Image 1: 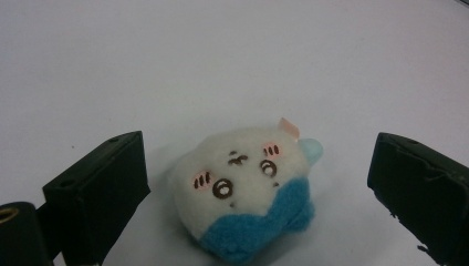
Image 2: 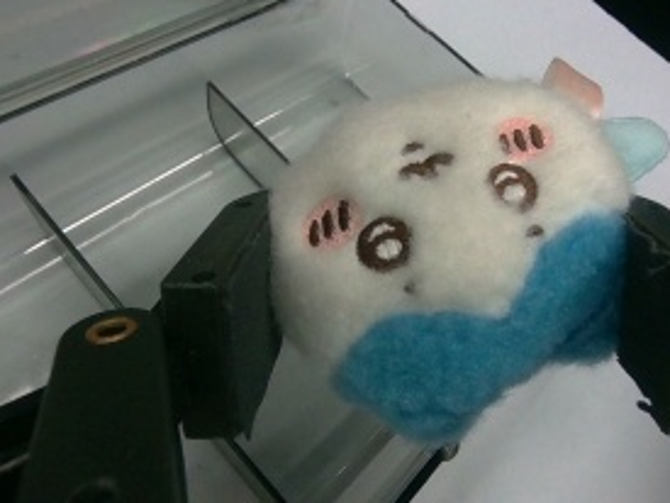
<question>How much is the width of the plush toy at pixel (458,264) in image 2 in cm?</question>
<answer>~5.3 centimetres</answer>
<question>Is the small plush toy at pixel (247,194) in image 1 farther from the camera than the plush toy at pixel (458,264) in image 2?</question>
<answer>yes</answer>
